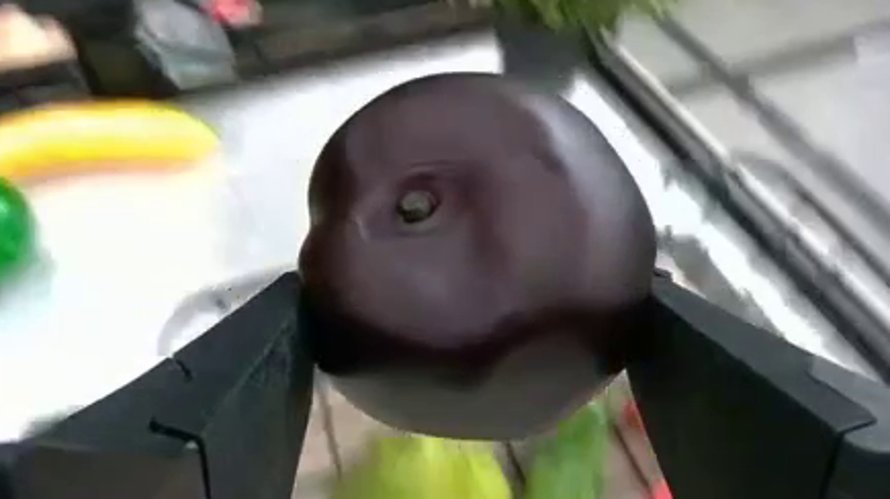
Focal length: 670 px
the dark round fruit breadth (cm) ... 5.1
